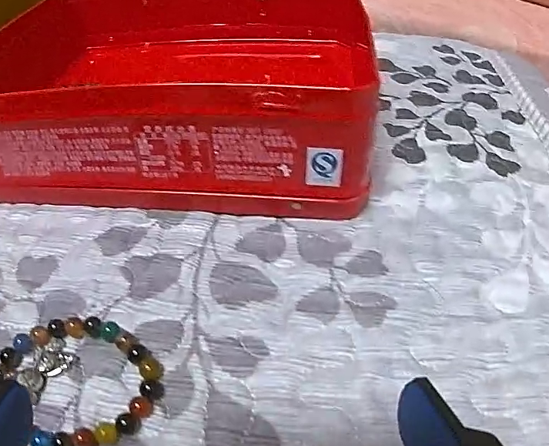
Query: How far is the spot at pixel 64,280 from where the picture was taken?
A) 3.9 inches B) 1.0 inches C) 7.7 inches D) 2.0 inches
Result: C
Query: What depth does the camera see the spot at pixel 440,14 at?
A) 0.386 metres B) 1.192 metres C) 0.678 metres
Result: C
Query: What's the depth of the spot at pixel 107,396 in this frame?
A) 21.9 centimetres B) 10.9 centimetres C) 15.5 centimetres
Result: C
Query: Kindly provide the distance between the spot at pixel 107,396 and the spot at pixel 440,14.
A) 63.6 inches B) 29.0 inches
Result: B
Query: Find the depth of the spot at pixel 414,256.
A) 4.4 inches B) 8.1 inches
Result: B
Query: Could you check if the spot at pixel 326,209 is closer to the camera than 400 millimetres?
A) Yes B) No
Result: A
